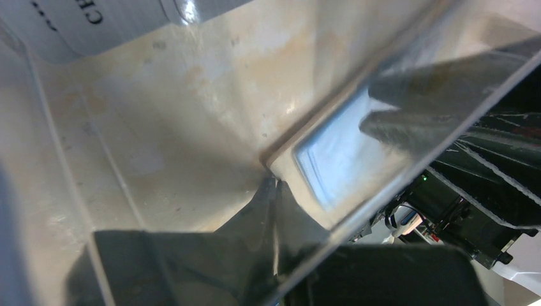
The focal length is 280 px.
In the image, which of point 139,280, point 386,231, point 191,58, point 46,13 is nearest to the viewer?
point 139,280

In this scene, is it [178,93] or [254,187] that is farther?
[254,187]

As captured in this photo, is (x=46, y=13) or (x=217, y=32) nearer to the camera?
(x=46, y=13)

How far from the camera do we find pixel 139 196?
9.7cm

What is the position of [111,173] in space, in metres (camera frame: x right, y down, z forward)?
(-0.049, 0.006, 0.083)

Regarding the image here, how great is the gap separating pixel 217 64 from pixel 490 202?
13.0 centimetres

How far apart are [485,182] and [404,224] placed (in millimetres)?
379

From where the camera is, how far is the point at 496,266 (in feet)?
1.10

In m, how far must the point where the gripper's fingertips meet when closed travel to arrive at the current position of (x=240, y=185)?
0.02

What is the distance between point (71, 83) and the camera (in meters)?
0.06

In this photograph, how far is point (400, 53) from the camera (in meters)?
0.15

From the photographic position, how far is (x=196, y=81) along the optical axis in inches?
3.21

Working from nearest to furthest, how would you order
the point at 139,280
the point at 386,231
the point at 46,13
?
the point at 139,280, the point at 46,13, the point at 386,231

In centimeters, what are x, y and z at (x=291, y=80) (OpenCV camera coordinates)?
(0.7, -2.9, 10.9)

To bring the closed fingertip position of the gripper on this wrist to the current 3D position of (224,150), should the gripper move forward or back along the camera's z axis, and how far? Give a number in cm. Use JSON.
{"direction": "back", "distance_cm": 3.9}

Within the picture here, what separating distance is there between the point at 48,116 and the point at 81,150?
1.2cm

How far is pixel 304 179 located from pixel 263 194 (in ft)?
0.18

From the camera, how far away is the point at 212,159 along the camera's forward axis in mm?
109

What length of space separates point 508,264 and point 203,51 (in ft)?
1.38

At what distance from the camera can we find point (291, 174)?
156 millimetres

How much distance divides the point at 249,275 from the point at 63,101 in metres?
0.06

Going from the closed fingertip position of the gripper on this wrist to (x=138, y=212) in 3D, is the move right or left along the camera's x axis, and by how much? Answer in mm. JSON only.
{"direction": "left", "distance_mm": 51}

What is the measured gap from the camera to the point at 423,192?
420mm

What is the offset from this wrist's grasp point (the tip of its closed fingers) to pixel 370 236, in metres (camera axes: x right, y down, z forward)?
(0.157, 0.118, 0.300)

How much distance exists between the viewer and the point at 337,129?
0.15m

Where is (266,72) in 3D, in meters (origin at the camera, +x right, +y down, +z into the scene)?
(-0.003, -0.028, 0.098)
